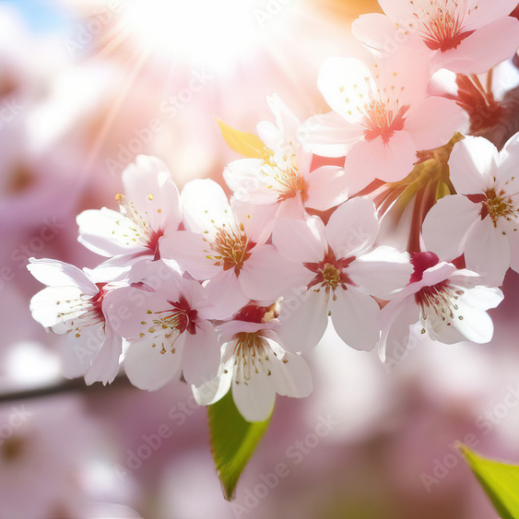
dist the cherry blossom flower at (379, 116) to the green leaf pair at (232, 442): 9cm
estimated 3D distance, the surface at (97, 111) to the pink blossom petal at (485, 47): 14cm
the green leaf pair at (232, 442) camera range: 17cm
line length the surface at (39, 367) to the surface at (39, 225): 5cm
closer one (the surface at (39, 367), the cherry blossom flower at (379, 116)): the cherry blossom flower at (379, 116)
the surface at (79, 125)/the pink blossom petal at (485, 47) closer to camera: the pink blossom petal at (485, 47)
the surface at (97, 111) distance from lens: 23cm
